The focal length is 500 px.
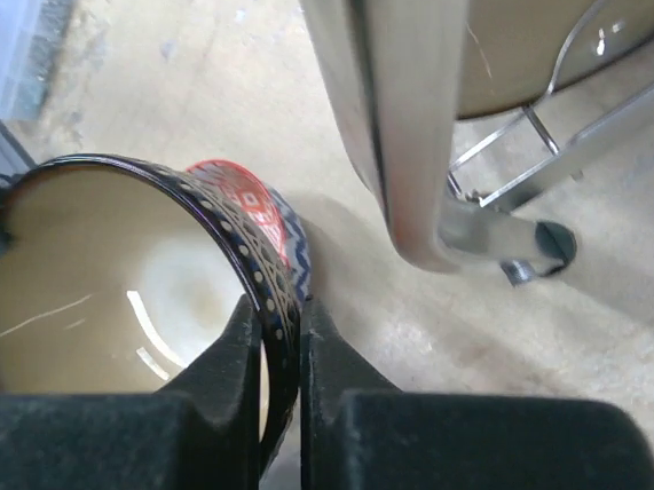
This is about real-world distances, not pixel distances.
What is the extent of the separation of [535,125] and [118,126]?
13.60 inches

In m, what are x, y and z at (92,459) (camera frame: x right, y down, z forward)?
(-0.015, 0.014, 0.031)

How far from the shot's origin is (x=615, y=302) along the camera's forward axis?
0.669 ft

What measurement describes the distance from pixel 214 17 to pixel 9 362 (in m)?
0.280

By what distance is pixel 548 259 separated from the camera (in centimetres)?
19.4

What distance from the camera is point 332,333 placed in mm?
110

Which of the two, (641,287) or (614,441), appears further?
(641,287)

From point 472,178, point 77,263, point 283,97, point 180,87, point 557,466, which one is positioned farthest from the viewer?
point 180,87

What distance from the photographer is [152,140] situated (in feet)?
1.291

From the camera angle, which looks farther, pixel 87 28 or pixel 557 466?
pixel 87 28

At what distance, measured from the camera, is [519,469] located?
3.2cm

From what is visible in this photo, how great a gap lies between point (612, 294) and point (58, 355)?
0.696 feet

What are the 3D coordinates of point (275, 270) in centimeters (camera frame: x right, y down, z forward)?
(-1.4, 0.7, 12.9)

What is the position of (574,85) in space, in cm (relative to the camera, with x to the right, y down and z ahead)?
(10.2, -6.6, 21.5)

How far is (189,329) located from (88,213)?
54 mm

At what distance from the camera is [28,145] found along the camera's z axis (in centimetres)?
54.2

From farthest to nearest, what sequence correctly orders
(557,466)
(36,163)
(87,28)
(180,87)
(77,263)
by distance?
(36,163) → (87,28) → (180,87) → (77,263) → (557,466)

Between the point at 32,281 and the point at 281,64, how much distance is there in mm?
210

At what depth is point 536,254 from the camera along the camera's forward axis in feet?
0.589

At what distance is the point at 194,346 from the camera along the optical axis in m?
0.178

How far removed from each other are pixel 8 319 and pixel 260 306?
105 millimetres

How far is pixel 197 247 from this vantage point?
165 millimetres

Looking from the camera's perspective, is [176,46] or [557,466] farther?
[176,46]
